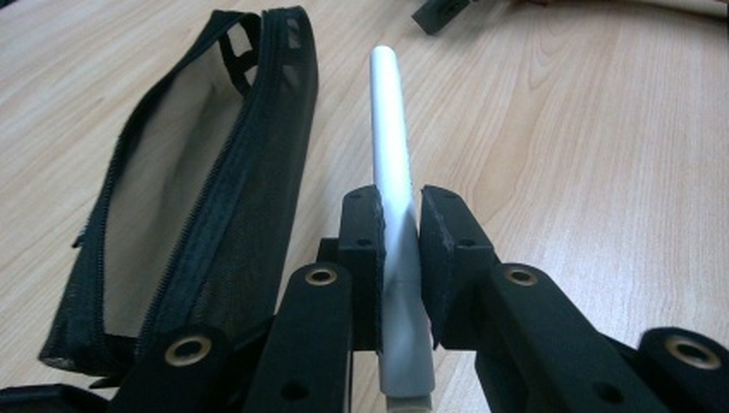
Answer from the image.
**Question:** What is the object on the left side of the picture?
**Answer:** It is a long black zippered pouch with its top open.

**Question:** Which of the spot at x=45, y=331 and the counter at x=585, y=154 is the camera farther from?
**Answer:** The counter at x=585, y=154.

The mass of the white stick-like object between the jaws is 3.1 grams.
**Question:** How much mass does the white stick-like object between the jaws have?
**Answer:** 3.1 grams

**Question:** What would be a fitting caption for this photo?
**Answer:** Robot gripper at work on a tabletop

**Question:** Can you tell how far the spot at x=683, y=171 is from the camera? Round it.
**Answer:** Approx. 23 cm.

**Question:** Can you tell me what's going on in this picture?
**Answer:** A black gripper holds a white pen-like object above a light wood-grain surface, with an open zippered pouch lying nearby.

